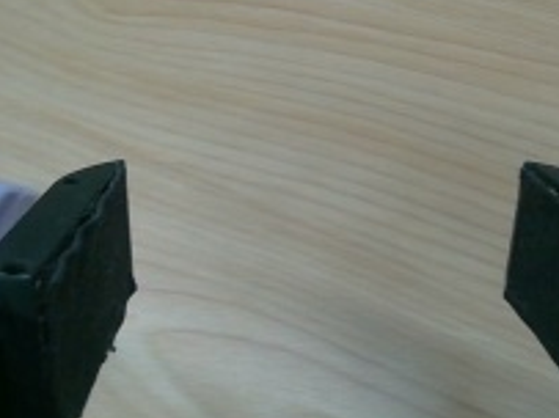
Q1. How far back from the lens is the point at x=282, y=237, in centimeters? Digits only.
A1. 15.3

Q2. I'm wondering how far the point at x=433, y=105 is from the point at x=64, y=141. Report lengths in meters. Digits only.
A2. 0.110

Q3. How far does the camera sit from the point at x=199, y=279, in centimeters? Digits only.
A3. 14.9

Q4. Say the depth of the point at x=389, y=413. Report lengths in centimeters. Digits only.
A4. 12.9

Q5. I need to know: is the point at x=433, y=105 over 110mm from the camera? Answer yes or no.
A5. Yes.

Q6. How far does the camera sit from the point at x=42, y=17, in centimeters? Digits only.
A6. 21.0

